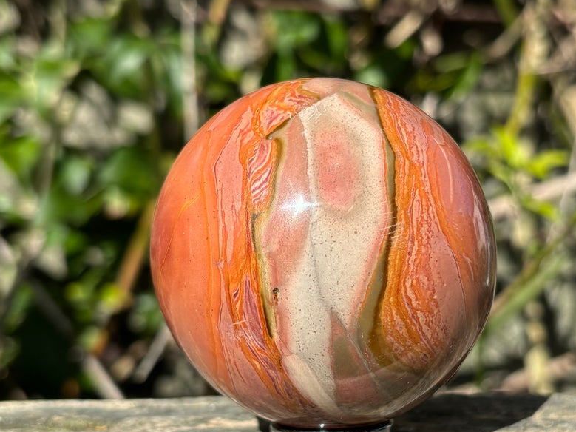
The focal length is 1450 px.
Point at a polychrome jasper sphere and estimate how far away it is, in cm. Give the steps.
Pixel: (322, 254)
Edge pixels: (242, 100), (401, 410)
Size in pixels = sqrt((401 - 242)^2 + (410 - 100)^2) = 348 px
Physical size: about 6.4 cm
Depth = focal length * physical size / size in pixels = 1450 * 6.4 / 348 = 26.7 cm
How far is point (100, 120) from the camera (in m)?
0.492
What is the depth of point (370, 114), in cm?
26.9
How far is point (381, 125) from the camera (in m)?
0.268
